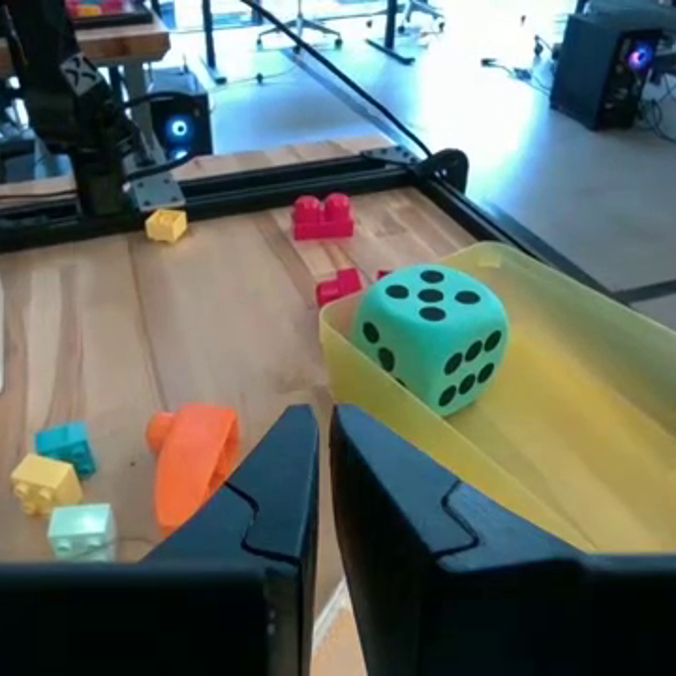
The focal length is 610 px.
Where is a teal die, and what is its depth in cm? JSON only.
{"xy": [430, 322], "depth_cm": 38.7}
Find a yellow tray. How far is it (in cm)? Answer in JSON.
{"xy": [626, 438], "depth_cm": 41.5}
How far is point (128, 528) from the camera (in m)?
0.370
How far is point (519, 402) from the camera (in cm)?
44.7
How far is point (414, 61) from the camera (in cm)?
442.0
